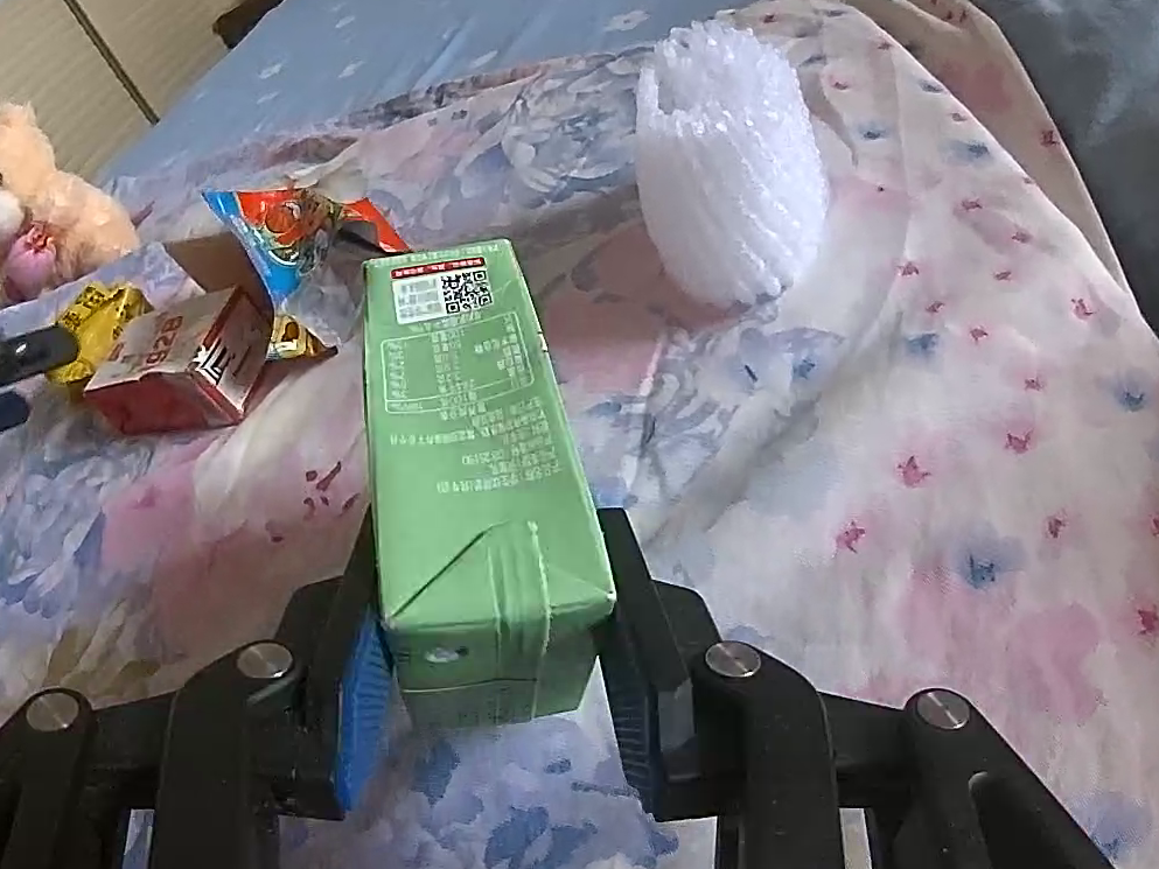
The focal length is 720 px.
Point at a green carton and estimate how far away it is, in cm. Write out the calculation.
Location: (489, 541)
Edges: (372, 502), (580, 469)
Span in pixels = √((580 - 372)² + (502 - 469)²) = 211 px
True span ≈ 3.1 cm
Distance = focal length × true span / span in pixels = 720 × 3.1 / 211 = 10.6 cm
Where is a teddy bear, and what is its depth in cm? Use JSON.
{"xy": [42, 226], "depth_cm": 52.9}
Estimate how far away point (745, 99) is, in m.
0.168
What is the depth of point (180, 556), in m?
0.222
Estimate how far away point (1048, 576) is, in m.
0.104
